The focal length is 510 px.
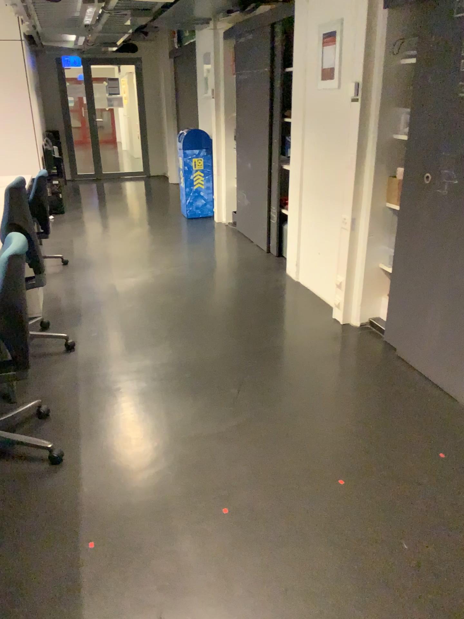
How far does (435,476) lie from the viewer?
6.92ft

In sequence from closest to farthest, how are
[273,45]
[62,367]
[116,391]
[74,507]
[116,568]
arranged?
[116,568]
[74,507]
[116,391]
[62,367]
[273,45]

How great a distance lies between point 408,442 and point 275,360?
0.97 meters

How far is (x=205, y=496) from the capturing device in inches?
80.1

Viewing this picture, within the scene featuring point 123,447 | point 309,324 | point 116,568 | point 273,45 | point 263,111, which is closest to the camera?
point 116,568

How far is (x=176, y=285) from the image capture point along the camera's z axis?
168 inches

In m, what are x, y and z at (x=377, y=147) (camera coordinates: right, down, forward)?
(0.87, -0.93, 3.08)

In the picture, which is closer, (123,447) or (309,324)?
(123,447)

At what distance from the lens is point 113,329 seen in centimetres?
349

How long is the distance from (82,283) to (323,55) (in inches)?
100

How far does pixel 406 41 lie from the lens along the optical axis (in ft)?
9.42

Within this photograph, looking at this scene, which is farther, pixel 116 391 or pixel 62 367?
pixel 62 367

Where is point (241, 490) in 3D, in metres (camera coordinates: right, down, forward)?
(0.04, 0.75, 2.06)

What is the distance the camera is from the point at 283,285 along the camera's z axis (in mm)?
4270

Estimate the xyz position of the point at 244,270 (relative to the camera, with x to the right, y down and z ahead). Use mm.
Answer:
(117, -286, 4617)

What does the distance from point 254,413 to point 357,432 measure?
509 mm

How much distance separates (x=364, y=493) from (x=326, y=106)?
258cm

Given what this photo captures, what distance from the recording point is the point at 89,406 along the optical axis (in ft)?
8.62

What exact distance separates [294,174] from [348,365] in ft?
5.73

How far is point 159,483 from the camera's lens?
2.10m

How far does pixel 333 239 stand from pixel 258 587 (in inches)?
100

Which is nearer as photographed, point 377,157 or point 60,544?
point 60,544

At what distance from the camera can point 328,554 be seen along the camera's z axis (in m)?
1.76
